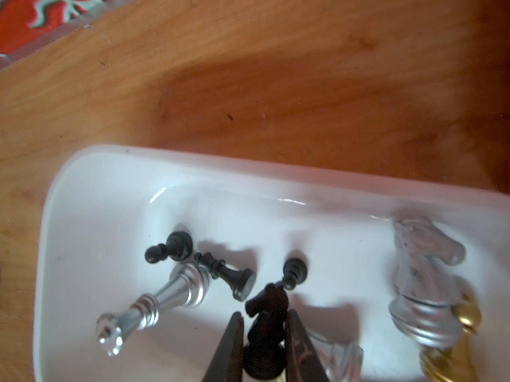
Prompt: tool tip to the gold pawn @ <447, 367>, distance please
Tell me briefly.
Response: Estimated at 9 centimetres.

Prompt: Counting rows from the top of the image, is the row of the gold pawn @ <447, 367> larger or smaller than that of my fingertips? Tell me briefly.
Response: The row number is larger for the gold pawn @ <447, 367>.

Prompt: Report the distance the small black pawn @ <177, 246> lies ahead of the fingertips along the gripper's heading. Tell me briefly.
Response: 7 centimetres or so.

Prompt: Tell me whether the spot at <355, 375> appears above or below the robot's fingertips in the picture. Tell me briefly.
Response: The spot at <355, 375> appears below the robot's fingertips in the picture.

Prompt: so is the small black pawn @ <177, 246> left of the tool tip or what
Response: Yes

